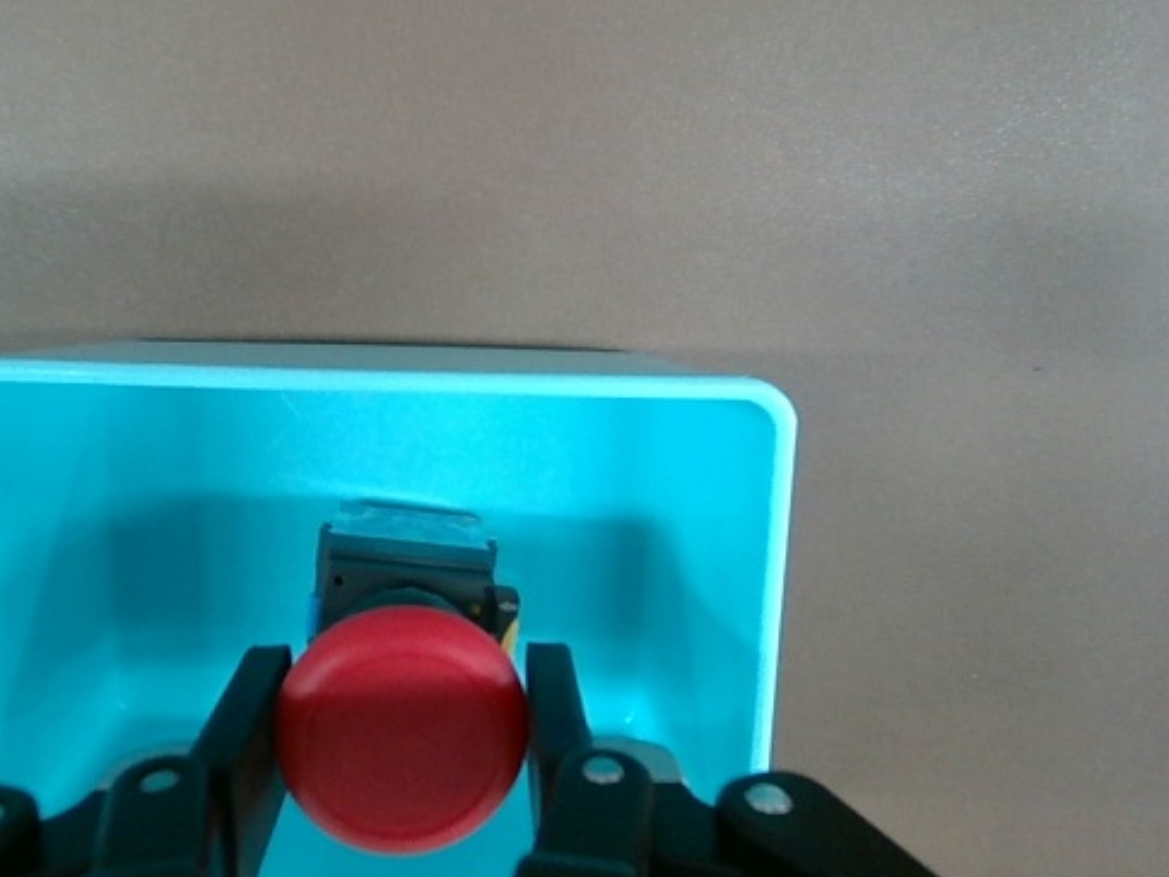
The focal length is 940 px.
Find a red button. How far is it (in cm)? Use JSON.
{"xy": [403, 719], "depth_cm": 13.8}
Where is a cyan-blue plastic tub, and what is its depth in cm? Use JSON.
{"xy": [100, 514], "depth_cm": 21.3}
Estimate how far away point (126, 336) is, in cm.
21.4
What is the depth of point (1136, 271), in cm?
21.2
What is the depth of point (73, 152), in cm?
20.8
